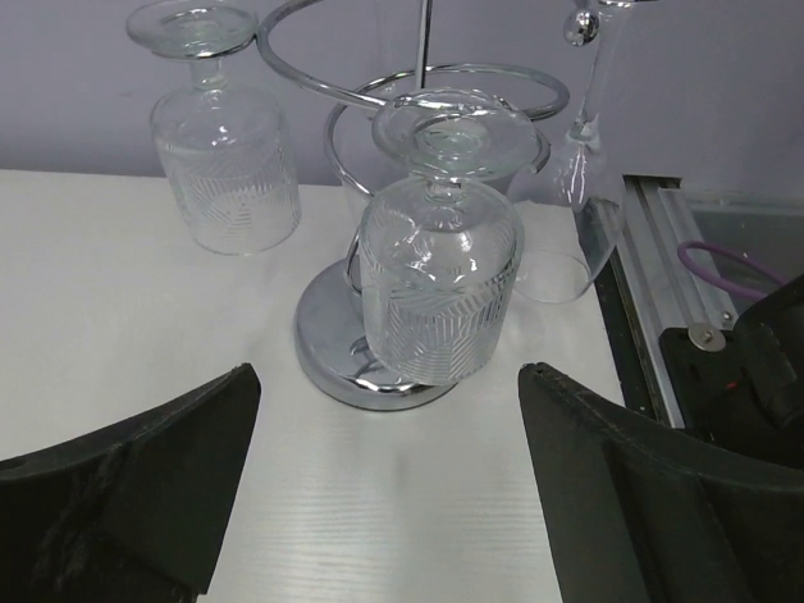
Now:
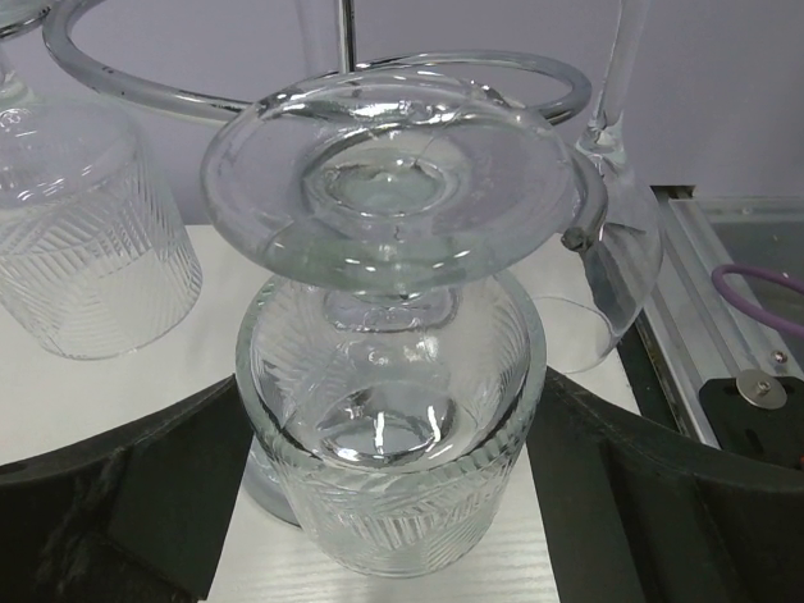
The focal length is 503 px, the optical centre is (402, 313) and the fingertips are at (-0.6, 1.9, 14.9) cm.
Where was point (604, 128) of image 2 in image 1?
[585, 123]
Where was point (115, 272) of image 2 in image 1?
[254, 199]
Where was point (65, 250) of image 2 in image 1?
[228, 179]
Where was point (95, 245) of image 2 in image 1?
[245, 178]
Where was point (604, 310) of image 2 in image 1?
[583, 260]
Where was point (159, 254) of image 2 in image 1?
[279, 192]
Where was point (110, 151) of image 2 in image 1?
[265, 123]
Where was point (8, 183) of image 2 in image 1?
[206, 135]
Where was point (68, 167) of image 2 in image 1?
[240, 129]
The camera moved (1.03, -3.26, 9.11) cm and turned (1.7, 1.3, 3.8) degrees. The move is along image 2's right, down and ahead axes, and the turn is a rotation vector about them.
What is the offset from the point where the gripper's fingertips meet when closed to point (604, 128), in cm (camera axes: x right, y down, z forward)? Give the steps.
Match in image 1: (585, 123)
Lens distortion: small
Corrected for the turn = (585, 123) rotated by (-1.7, -1.3, -3.8) degrees = (558, 130)
Parallax in x = 558 - 604 = -46 px
Pixels from centre = 558 - 402 = 156 px
Depth = (focal length * move right - pixels from centre * move ahead) / parallax = (503 * 1.03 - 156 * 9.11) / (-46) = (518.09 - 1421.16) / (-46) = -903.07 / (-46) = 19.6 cm
Right of the camera ≈ 8.0 cm
Down from the camera ≈ -7.3 cm
From the fingertips = (right, down, depth) - fingertips = (8.0, -7.3, 19.6) - (-0.6, 1.9, 14.9) = (8.6, -9.2, 4.7) cm
Between the fingers? no
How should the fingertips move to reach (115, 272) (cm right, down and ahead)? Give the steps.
Match in image 1: (254, 199)
Lens distortion: small
Corrected for the turn = (254, 199) rotated by (-1.7, -1.3, -3.8) degrees = (236, 224)
Parallax in x = 236 - 115 = 121 px
Pixels from centre = 236 - 402 = -166 px
Depth = (focal length * move right - pixels from centre * move ahead) / parallax = (503 * 1.03 - (-166) * 9.11) / 121 = (518.09 - (-1512.26)) / 121 = 2030.35 / 121 = 16.8 cm
Right of the camera = (x - centre x) * depth / focal length = (115 - 402) * 16.8 / 503 = -9.6 cm
Down from the camera = (y - centre y) * depth / focal length = (272 - 313) * 16.8 / 503 = -1.4 cm
From the fingertips = (right, down, depth) - fingertips = (-9.6, -1.4, 16.8) - (-0.6, 1.9, 14.9) = (-9.0, -3.3, 1.9) cm
Between the fingers? no
